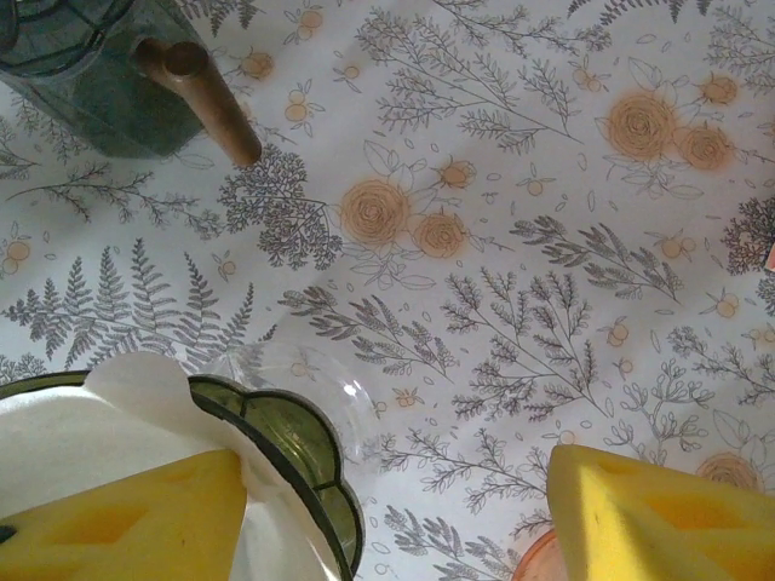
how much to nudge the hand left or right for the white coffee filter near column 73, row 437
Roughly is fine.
0.06 m to the left or so.
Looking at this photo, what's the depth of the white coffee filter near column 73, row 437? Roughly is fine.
Approximately 0.09 m.
